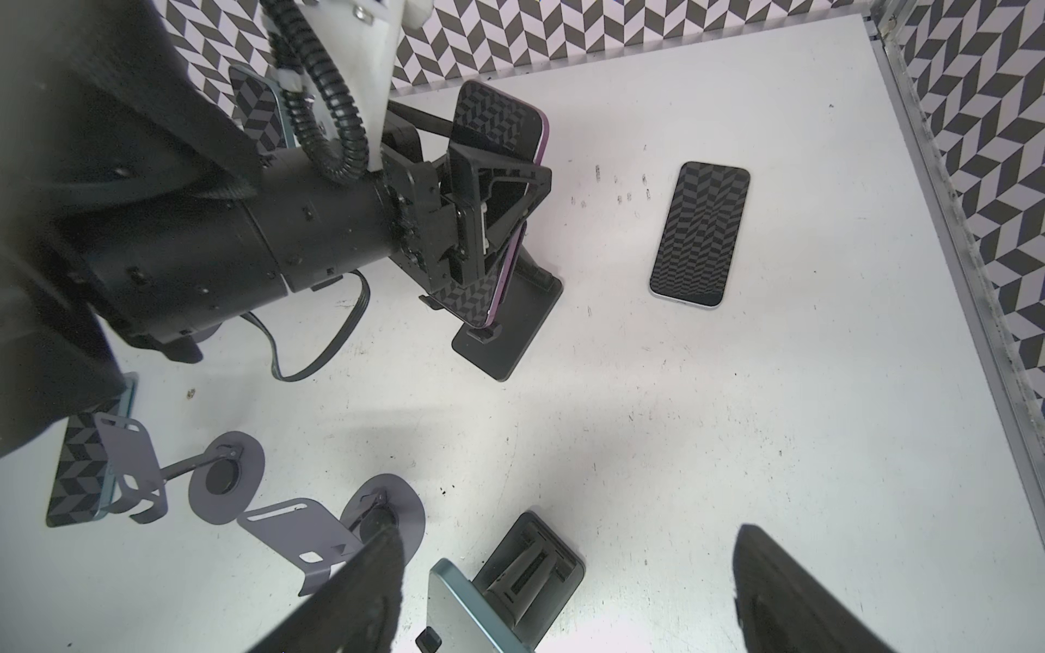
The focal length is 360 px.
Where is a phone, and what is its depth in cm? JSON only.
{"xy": [694, 252], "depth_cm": 36.8}
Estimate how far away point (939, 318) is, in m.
0.323
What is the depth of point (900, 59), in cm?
40.2
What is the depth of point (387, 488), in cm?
35.3
